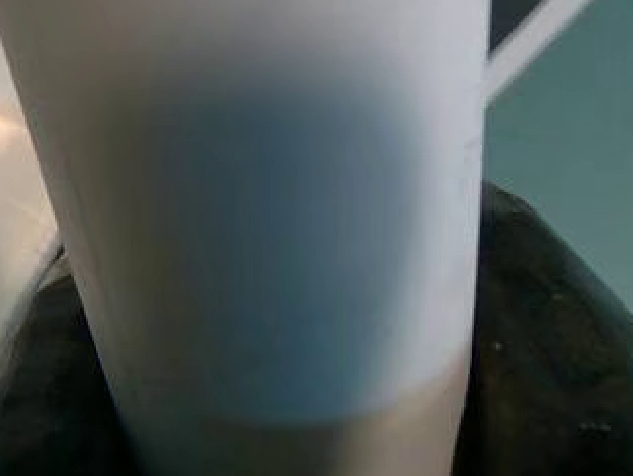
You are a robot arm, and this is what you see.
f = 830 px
depth of pixel (382, 217): 5.6 cm
real distance pixel (382, 217) to pixel (386, 27): 1.2 cm
pixel (403, 423) camera distance: 6.4 cm
distance between pixel (141, 278) and pixel (190, 219): 0.6 cm
camera range to pixel (386, 27): 5.3 cm
